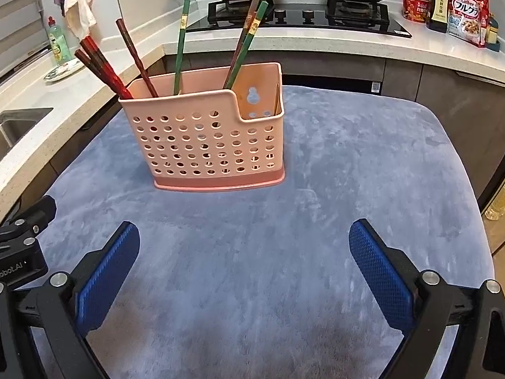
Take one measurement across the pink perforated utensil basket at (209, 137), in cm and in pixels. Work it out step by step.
True size ≈ 16.0 cm
Edge pixels: (198, 69), (210, 191)
Apparent size = √((210 − 198)² + (191 − 69)²) = 123 px
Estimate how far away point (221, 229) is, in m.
0.301
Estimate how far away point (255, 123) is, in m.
0.283
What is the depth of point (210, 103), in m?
0.263
